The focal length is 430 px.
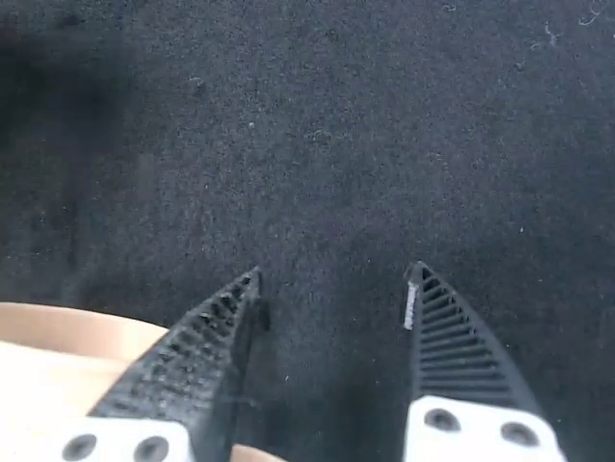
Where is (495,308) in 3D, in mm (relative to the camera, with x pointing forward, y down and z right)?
(182, 32, 75)

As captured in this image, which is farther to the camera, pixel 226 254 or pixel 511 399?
pixel 226 254

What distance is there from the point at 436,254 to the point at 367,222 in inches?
1.29

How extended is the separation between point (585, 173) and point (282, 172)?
0.456 feet

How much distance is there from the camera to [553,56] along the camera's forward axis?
0.717ft

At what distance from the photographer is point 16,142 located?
200mm

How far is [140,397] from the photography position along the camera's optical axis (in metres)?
0.09

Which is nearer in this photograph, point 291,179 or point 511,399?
point 511,399

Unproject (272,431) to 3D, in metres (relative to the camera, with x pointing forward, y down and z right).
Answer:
(0.167, 0.077, -0.017)

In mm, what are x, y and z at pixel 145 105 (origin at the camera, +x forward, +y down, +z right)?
(207, -60, -82)

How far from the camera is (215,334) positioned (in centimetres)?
10.5

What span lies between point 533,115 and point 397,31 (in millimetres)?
80

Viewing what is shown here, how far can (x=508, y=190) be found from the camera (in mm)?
197

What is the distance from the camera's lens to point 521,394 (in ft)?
0.28

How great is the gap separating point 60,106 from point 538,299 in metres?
0.23

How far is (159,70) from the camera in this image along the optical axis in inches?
8.39

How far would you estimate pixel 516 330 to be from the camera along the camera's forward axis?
180 millimetres

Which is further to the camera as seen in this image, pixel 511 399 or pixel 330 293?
pixel 330 293

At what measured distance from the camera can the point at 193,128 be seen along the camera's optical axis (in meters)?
0.20

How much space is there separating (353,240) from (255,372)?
0.07 metres

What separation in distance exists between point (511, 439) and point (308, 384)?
105 millimetres
